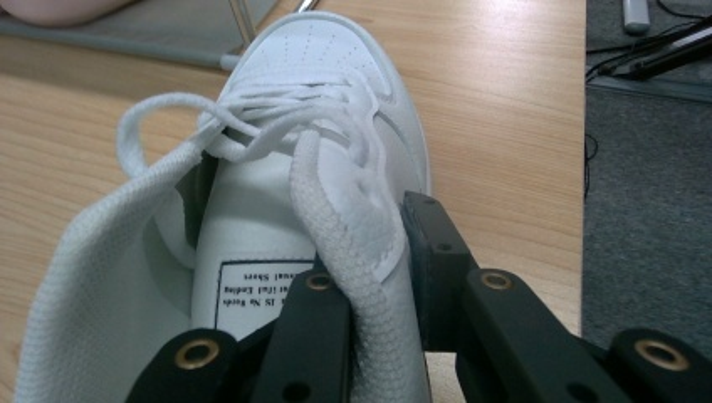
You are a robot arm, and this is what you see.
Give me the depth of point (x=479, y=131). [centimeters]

21.3 cm

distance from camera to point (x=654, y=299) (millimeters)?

769 mm

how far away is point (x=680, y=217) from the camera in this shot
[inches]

33.7 in

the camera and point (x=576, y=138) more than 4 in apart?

yep

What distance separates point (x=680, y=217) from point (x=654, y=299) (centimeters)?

23.6 cm

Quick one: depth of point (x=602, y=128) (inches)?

39.9 in

